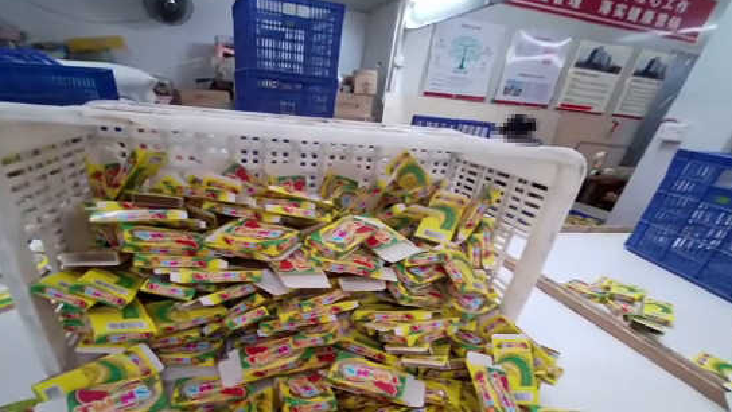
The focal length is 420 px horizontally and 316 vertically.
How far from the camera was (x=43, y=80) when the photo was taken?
83.70 inches

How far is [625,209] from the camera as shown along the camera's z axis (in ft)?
6.840

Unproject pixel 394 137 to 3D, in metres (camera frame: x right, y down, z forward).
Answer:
(0.029, -0.085, 0.442)

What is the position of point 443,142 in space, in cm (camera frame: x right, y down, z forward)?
(8.0, -8.2, 45.6)

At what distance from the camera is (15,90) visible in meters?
2.154

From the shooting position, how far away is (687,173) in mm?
1282

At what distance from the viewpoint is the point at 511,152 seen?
49.2 cm

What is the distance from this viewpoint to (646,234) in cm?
138.2

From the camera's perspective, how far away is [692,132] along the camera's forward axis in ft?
6.337

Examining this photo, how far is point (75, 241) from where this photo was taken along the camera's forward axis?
0.546 m

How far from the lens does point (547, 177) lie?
56.6 centimetres

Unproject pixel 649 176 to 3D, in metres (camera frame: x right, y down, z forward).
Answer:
(1.334, -0.166, 2.050)

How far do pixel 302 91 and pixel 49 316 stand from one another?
2421 millimetres
